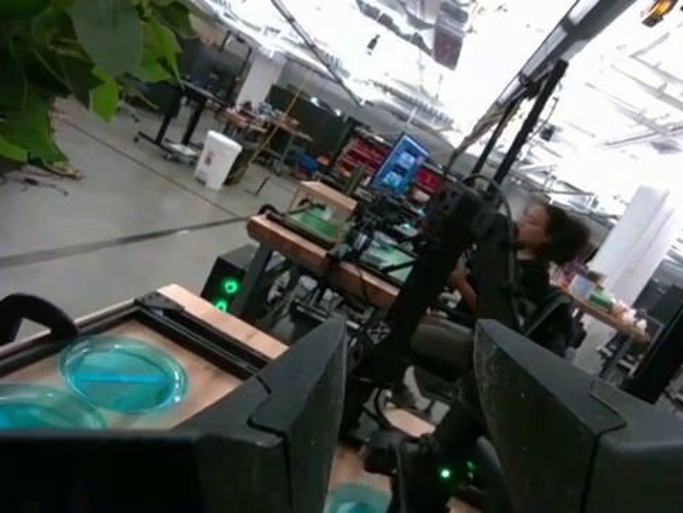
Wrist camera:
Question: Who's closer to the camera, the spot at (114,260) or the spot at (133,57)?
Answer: That would be the spot at (133,57).

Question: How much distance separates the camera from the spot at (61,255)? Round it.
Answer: Roughly 2.9 m from the viewpoint.

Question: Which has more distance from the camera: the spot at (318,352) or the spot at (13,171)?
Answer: The spot at (13,171) is the more distant one.

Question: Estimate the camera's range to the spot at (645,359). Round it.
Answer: Depth: 0.6 m.

